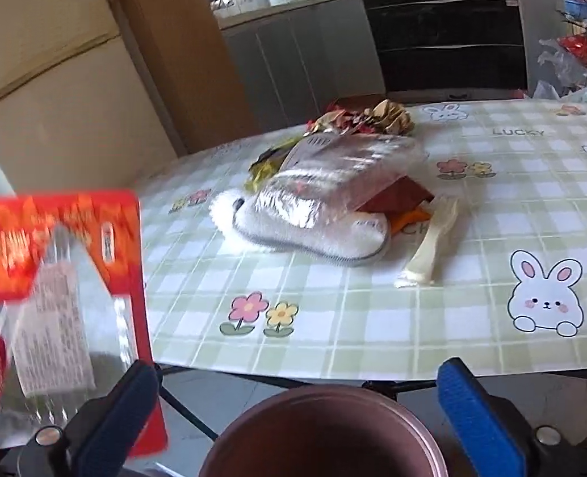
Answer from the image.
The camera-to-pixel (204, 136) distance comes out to 41 inches.
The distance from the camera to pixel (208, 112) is 41 inches.
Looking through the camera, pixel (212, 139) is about 42 inches away.
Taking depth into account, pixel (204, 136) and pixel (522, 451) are 43 inches apart.
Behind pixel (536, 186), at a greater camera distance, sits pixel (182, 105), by 24 inches.
